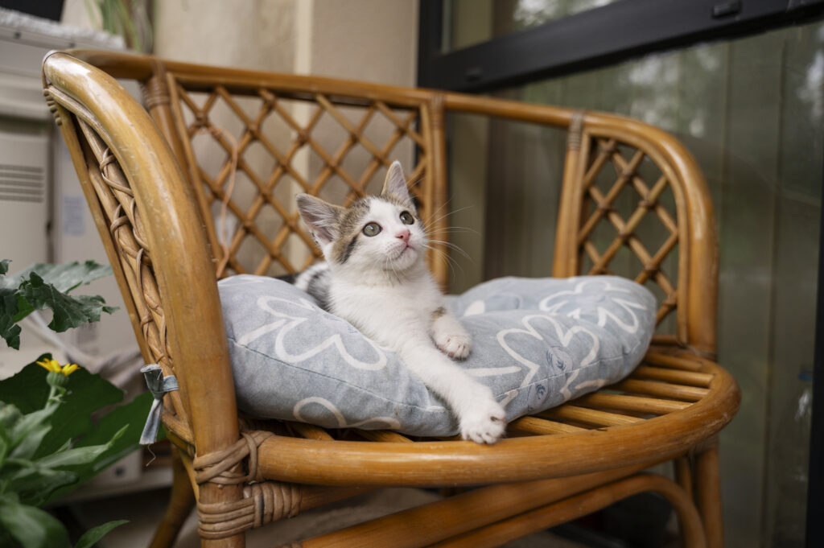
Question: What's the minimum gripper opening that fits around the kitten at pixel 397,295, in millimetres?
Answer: Looks like 88 millimetres.

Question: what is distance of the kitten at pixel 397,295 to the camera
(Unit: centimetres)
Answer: Somewhere near 70.2 centimetres.

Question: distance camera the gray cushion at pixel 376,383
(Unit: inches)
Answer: 22.0 inches or so.

